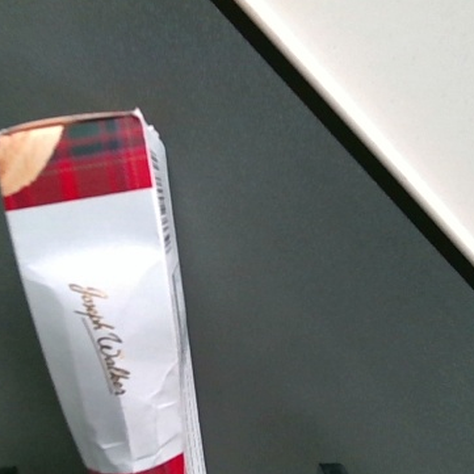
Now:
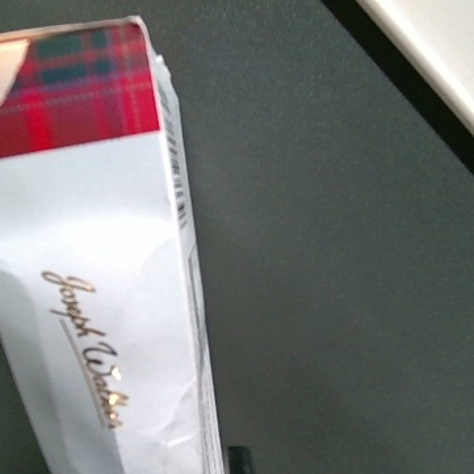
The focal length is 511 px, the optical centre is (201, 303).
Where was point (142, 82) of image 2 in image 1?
[140, 154]
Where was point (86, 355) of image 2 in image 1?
[99, 342]
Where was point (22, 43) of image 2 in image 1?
[59, 128]
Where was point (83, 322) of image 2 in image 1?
[98, 319]
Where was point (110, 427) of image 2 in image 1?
[117, 394]
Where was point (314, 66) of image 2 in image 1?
[272, 123]
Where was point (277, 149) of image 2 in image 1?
[244, 187]
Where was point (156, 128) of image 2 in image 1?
[150, 185]
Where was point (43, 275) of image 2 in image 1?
[70, 286]
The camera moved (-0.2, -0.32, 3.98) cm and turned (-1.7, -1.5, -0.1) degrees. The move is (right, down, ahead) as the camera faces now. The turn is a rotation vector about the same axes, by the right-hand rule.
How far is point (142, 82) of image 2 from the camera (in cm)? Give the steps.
Same point in image 1: (140, 154)
Lens distortion: small
With the camera's turn undone = (140, 154) rotated by (1.7, 1.5, 0.1) degrees = (153, 138)
Parallax in y = 138 − 82 = 56 px
Pixels from centre = 138 − 303 = -165 px
Depth = (focal length × move down − pixels from centre × move ahead) ÷ parallax = (511 × (-0.32) − (-165) × 3.98) ÷ 56 = (-163.52 − (-656.7)) ÷ 56 = 493.18 ÷ 56 = 8.8 cm
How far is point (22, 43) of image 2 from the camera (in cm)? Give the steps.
Same point in image 1: (59, 128)
Lens distortion: small
With the camera's turn undone = (59, 128) rotated by (1.7, 1.5, 0.1) degrees = (72, 112)
Parallax in y = 112 − 43 = 69 px
Pixels from centre = 112 − 303 = -191 px
Depth = (focal length × move down − pixels from centre × move ahead) ÷ parallax = (511 × (-0.32) − (-191) × 3.98) ÷ 69 = (-163.52 − (-760.18)) ÷ 69 = 596.66 ÷ 69 = 8.6 cm
